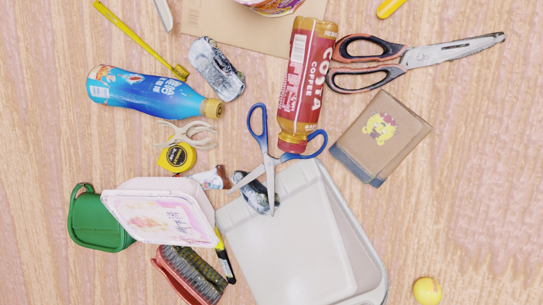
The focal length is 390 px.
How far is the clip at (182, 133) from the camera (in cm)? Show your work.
Endpoints: (154, 143), (217, 145)
Physical size ≈ 9.9 cm
Apparent size = √((217 − 154)² + (145 − 143)²) = 63 px
Distance = focal length × physical size ÷ apparent size = 390 × 9.9 ÷ 63 = 61.3 cm
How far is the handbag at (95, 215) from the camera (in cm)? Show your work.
Endpoints: (76, 184), (126, 248)
Physical size ≈ 15.0 cm
Apparent size = √((126 − 76)² + (248 − 184)²) = 81 px
Distance = focal length × physical size ÷ apparent size = 390 × 15.0 ÷ 81 = 72.2 cm
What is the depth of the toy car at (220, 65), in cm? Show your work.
Endpoints: (193, 41), (239, 95)
Physical size ≈ 10.5 cm
Apparent size = √((239 − 193)² + (95 − 41)²) = 71 px
Distance = focal length × physical size ÷ apparent size = 390 × 10.5 ÷ 71 = 57.7 cm
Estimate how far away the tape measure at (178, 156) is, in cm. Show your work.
Endpoints: (157, 160), (196, 160)
Physical size ≈ 6.4 cm
Apparent size = 196 − 157 = 39 px
Distance = focal length × physical size ÷ apparent size = 390 × 6.4 ÷ 39 = 64.0 cm
